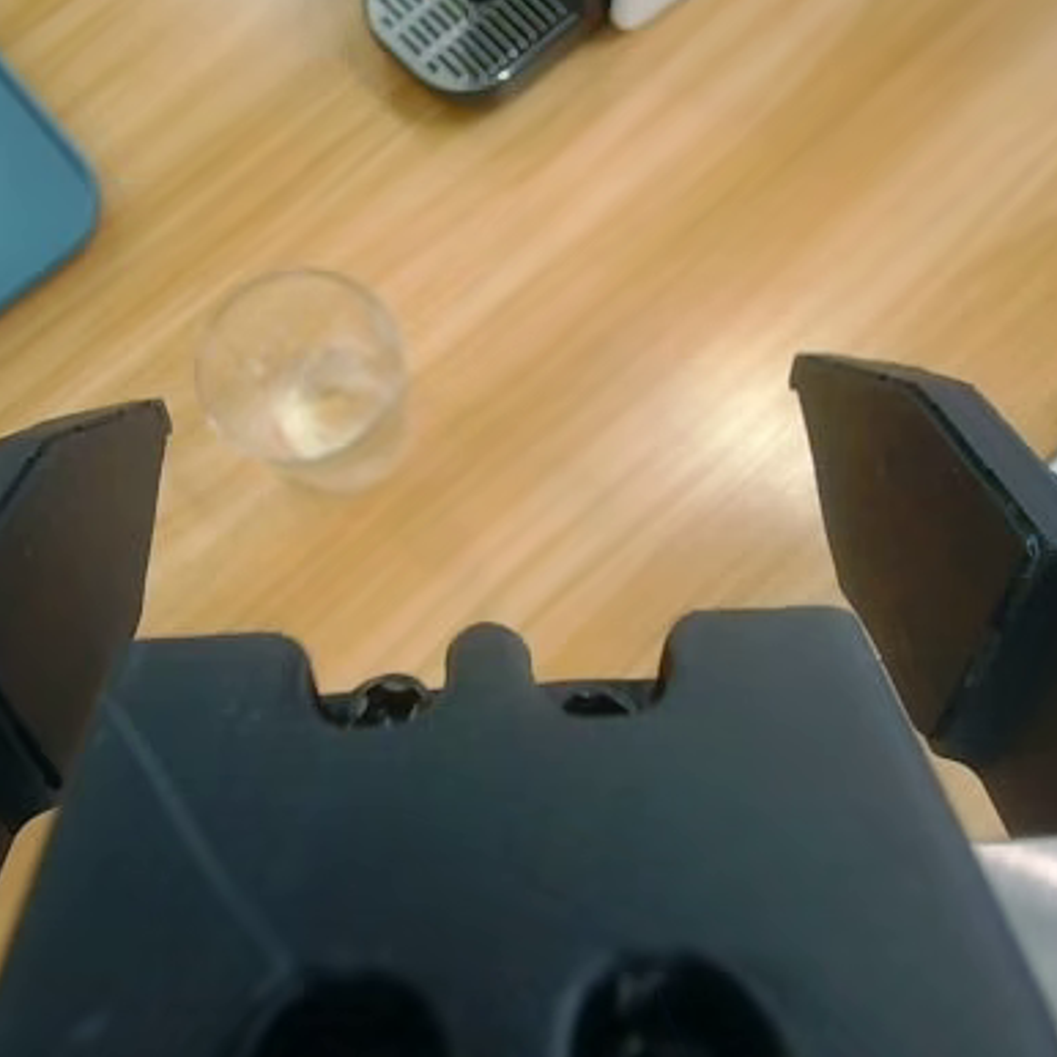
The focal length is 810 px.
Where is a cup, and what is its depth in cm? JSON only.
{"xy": [302, 371], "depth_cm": 36.1}
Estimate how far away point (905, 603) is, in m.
0.097
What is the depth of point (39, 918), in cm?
4.4
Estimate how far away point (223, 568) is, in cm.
35.0
